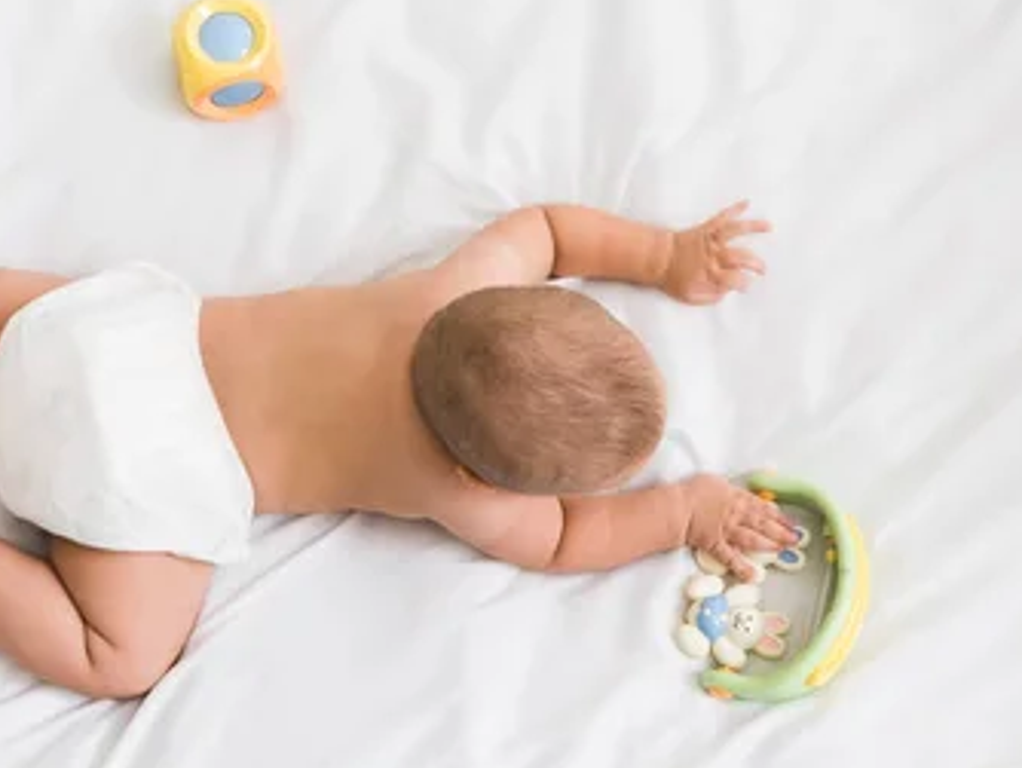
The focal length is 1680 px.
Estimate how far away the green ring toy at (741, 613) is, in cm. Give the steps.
Opposite edges: (771, 473), (771, 703)
Real span ≈ 15.8 cm
Apparent span = 703 − 473 = 230 px
Distance = focal length × real span ÷ apparent span = 1680 × 15.8 ÷ 230 = 115.4 cm
